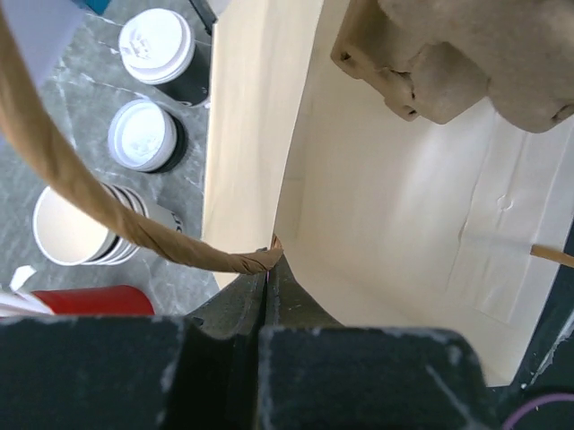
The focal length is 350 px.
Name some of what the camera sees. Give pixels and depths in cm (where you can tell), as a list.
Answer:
- red cup (90, 300): 39.2 cm
- bag (67, 161)
- twisted handle (90, 201)

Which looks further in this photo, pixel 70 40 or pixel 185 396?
pixel 70 40

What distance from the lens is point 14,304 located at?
0.33 m

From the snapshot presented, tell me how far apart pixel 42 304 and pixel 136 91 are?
34.1 centimetres

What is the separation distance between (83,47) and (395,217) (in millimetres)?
612

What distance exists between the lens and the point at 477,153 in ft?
0.56

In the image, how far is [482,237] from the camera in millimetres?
175

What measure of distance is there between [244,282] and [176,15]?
401 mm

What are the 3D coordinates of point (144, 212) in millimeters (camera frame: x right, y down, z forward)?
(-152, -5, 377)

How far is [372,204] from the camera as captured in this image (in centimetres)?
19.5

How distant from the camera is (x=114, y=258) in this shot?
0.36m

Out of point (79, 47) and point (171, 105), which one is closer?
point (171, 105)

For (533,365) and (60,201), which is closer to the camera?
(60,201)

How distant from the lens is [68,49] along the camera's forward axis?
0.57m

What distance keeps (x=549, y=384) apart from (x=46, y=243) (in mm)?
533

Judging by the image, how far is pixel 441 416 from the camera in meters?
0.03

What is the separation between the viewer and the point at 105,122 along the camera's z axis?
0.54 meters

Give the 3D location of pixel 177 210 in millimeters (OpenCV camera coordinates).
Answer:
(-153, -10, 494)
